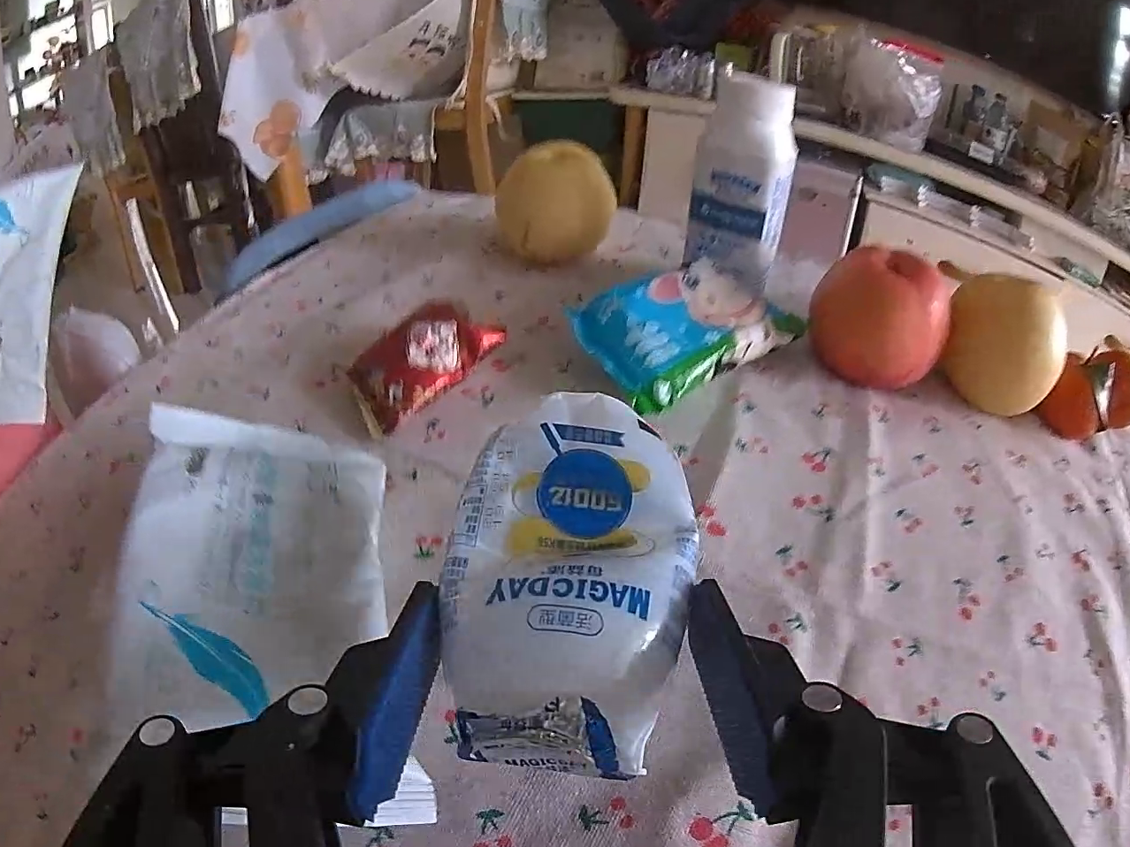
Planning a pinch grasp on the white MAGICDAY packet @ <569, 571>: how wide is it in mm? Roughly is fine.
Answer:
51 millimetres.
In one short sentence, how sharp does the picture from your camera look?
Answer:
The picture is a little soft and blurry, especially toward the edges.
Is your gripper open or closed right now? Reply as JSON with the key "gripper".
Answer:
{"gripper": "open"}
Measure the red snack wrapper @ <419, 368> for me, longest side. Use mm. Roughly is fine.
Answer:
60 millimetres.
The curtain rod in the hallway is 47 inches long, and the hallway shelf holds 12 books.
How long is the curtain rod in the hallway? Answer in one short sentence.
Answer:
The curtain rod in the hallway is 47 inches long.
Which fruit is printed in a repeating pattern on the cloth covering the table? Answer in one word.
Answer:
Cherries
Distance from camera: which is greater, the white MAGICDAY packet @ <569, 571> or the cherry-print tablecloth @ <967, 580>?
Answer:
The cherry-print tablecloth.
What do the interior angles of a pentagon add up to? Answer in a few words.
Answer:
540 degrees
